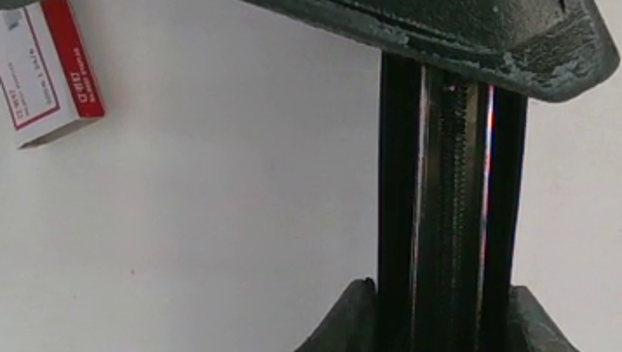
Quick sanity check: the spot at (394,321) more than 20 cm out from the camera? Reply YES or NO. NO
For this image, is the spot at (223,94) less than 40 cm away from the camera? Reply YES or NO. YES
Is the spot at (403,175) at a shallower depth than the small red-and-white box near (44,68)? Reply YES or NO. YES
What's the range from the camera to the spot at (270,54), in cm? 23.7 cm
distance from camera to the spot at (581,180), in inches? 7.4 in
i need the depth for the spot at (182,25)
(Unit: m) 0.255 m
